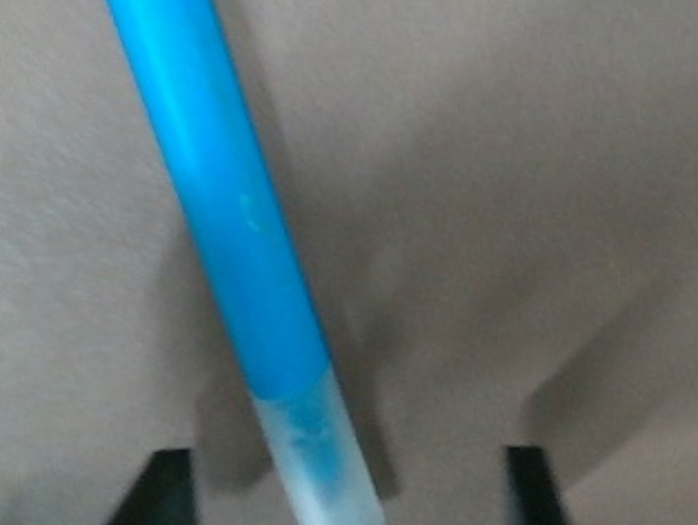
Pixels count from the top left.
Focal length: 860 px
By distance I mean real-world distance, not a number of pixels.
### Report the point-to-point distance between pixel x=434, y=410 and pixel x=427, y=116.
0.055 m

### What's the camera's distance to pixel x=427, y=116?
0.143 m

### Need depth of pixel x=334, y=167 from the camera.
0.148 m

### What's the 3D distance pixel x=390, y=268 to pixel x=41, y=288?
0.063 m

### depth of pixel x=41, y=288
0.159 m

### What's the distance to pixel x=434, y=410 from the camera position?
0.163 m

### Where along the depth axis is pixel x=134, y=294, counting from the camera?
0.159 m

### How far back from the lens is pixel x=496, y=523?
0.170 m

